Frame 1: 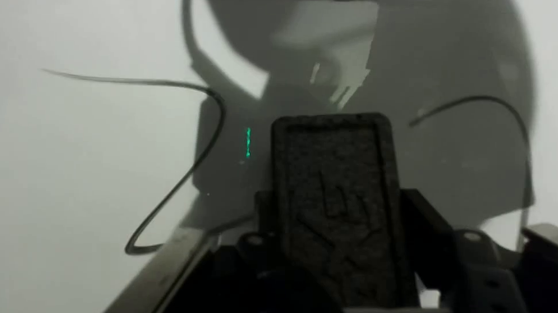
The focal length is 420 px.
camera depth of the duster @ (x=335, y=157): 16.9 centimeters.
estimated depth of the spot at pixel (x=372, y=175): 16.6 centimeters.
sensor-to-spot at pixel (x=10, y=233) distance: 21.9 centimeters.
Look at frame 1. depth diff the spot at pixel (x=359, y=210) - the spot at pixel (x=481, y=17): -8.2 centimeters.
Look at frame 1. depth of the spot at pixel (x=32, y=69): 25.0 centimeters.
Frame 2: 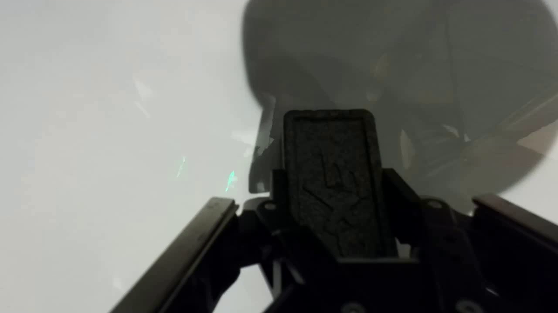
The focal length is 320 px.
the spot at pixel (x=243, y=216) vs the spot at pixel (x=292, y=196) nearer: The spot at pixel (x=243, y=216).
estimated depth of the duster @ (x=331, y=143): 16.8 centimeters.
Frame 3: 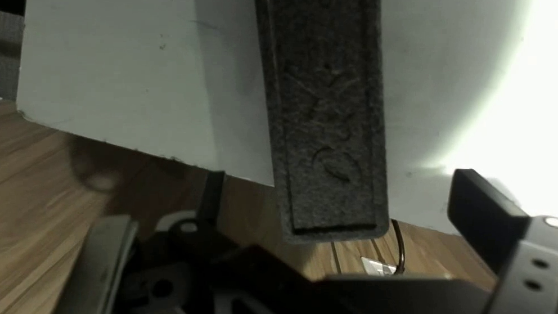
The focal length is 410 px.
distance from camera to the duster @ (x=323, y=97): 18.2 centimeters.
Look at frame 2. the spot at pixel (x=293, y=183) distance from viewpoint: 15.4 centimeters.
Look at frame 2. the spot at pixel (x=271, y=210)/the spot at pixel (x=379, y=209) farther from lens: The spot at pixel (x=379, y=209).
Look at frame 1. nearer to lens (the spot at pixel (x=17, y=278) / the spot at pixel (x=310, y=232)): The spot at pixel (x=310, y=232).
